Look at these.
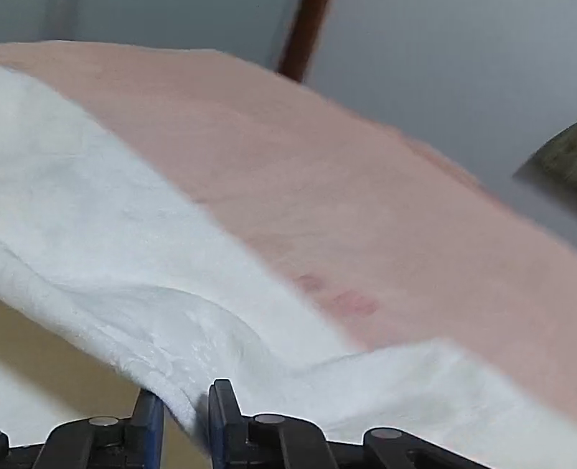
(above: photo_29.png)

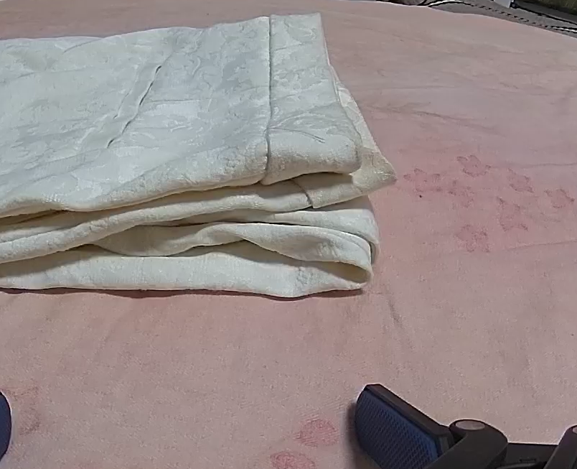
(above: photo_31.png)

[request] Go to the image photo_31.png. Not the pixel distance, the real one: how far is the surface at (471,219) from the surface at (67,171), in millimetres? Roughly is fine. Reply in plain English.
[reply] A string stretched from the surface at (471,219) to the surface at (67,171) would measure 171 mm.
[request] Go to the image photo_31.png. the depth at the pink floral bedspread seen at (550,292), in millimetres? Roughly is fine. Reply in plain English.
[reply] From where the picture was taken, the pink floral bedspread seen at (550,292) is about 195 mm away.
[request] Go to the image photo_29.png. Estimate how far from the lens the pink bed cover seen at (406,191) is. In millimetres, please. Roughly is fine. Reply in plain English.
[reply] The pink bed cover seen at (406,191) has a depth from the camera of 503 mm.
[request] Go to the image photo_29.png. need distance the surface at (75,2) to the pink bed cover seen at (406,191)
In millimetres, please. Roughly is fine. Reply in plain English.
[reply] The surface at (75,2) and the pink bed cover seen at (406,191) are 792 mm apart.
